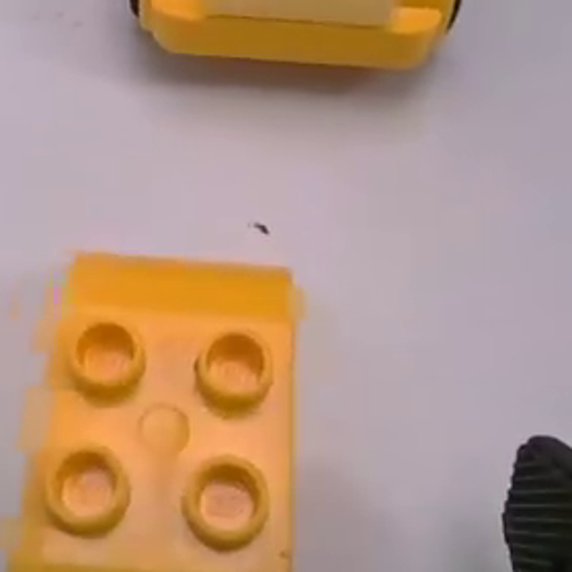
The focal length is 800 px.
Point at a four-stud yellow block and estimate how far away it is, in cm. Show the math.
Position in the image: (160, 466)
Opposite edges: (29, 465), (293, 478)
Apparent size = √((293 − 29)² + (478 − 465)²) = 264 px
Real size ≈ 3.0 cm
Depth = focal length × real size ÷ apparent size = 800 × 3.0 ÷ 264 = 9.1 cm
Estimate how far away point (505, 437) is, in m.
0.120
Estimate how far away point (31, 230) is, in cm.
13.6
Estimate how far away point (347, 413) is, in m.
0.121
